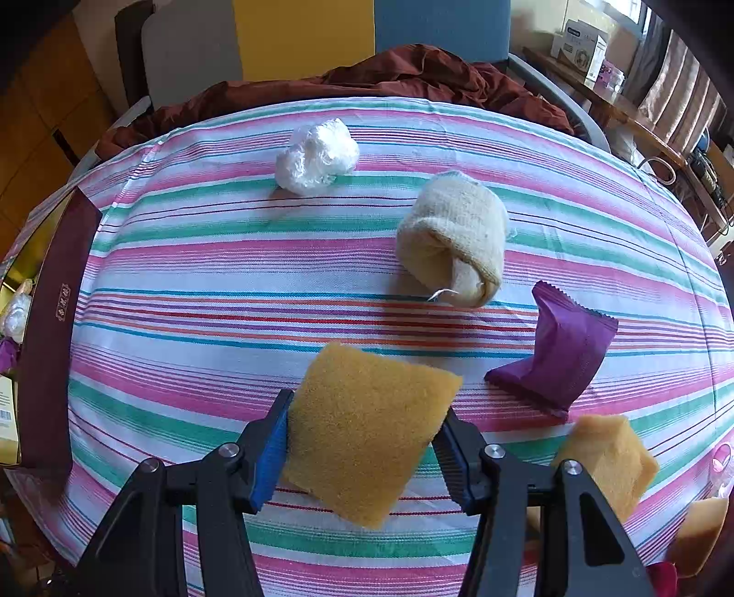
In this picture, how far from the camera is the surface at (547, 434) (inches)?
4.6 inches or so.
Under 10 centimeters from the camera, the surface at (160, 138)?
no
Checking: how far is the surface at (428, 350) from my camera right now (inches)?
That's 5.5 inches.
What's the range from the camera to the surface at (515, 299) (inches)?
I'd estimate 5.9 inches.
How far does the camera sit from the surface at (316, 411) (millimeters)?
It's roughly 100 millimeters from the lens.
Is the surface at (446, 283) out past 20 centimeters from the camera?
no
